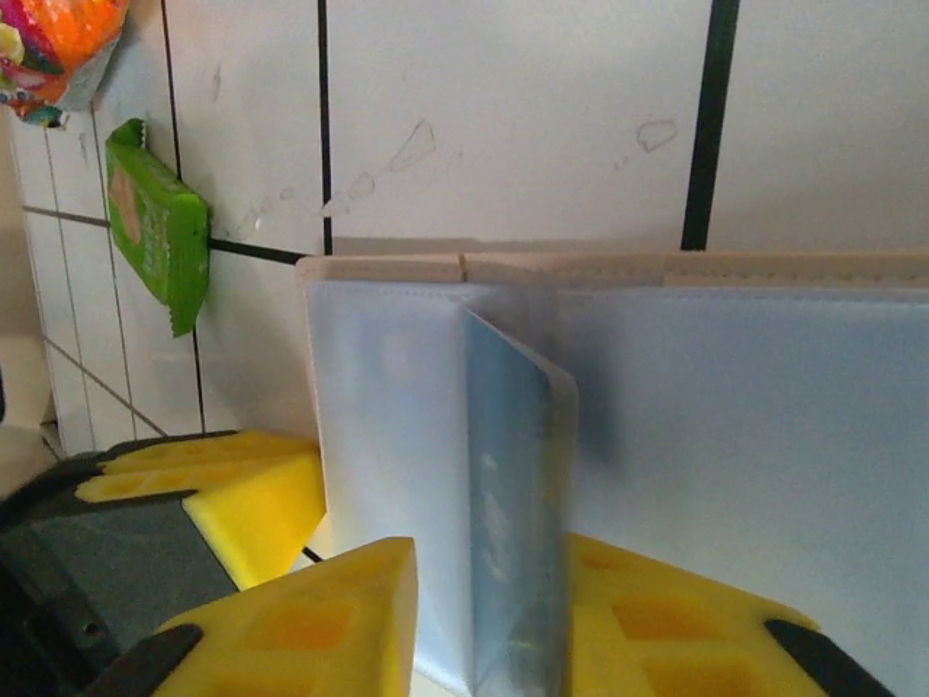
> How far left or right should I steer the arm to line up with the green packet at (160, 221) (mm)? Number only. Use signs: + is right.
-107
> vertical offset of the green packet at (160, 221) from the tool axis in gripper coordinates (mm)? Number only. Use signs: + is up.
26
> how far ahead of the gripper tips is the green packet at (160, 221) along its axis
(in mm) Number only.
127
